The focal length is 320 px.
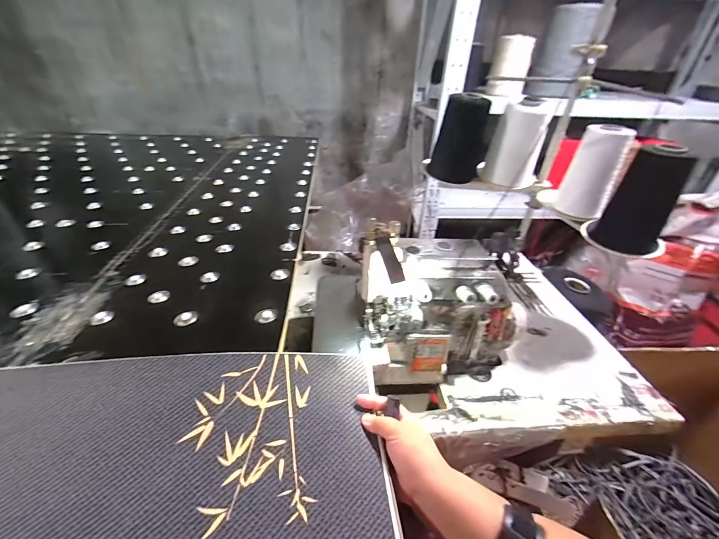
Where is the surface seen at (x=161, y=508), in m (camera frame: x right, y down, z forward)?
(-0.192, 0.232, 0.309)

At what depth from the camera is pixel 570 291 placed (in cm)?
102.6

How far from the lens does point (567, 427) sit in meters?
0.498

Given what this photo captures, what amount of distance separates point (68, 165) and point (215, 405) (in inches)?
45.56

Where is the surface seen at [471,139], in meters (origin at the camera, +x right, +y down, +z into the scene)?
(0.229, -0.266, 0.653)

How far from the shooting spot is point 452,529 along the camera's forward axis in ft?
1.012

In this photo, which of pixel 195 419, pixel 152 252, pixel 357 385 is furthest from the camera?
pixel 152 252

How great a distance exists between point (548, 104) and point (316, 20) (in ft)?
3.418

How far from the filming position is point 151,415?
1.203ft

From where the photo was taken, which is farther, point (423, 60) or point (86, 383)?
point (423, 60)

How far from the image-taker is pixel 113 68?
1.444 meters

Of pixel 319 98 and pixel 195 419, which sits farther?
pixel 319 98

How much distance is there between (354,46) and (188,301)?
4.793 ft

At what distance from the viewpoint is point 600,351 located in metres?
0.631

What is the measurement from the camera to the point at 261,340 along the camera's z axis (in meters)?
0.471

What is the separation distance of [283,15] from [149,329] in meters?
1.468

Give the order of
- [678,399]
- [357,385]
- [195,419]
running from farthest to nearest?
1. [678,399]
2. [357,385]
3. [195,419]

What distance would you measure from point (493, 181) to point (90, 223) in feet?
3.038

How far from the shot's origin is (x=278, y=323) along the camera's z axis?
50.5 centimetres

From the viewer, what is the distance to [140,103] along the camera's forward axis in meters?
1.527

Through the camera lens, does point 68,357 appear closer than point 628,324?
Yes

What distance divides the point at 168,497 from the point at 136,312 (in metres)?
0.309

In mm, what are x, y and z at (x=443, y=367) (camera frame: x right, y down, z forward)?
(141, 164, 531)
